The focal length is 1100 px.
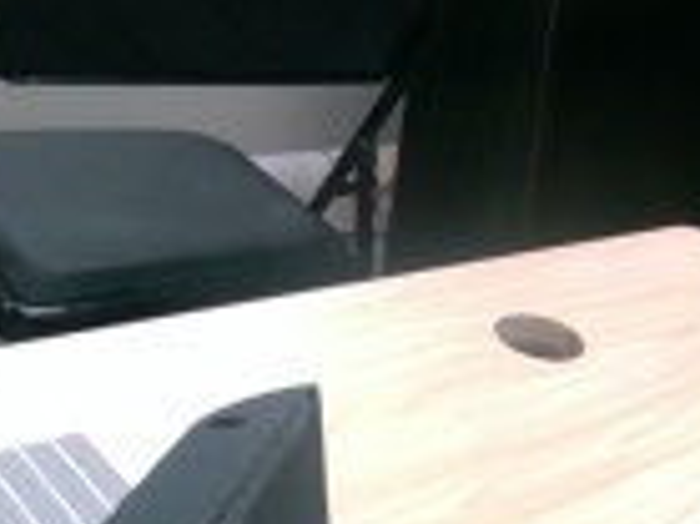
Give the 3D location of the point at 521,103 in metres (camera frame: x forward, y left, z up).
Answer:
(1.687, -0.265, 0.241)

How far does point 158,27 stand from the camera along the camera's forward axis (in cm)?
98.1

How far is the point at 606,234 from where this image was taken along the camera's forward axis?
162.1 centimetres

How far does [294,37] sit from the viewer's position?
1.078 metres

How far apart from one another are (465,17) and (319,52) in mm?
520

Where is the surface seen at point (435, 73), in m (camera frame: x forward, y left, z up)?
(1.596, -0.127, 0.266)

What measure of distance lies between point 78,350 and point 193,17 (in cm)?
54.6

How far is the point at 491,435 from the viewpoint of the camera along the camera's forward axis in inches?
19.03

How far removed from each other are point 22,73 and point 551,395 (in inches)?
23.28

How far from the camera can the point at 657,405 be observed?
52.9 cm

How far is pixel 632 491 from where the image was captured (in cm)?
45.9

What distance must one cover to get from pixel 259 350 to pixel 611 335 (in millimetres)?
198

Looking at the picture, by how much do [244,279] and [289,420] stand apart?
1.063 metres

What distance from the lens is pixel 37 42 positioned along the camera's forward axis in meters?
0.934

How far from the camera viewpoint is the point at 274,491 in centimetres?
8.4

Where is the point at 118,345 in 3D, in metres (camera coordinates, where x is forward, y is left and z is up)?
(0.511, 0.101, -0.038)

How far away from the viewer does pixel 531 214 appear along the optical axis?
1.761m

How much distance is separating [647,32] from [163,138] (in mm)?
659
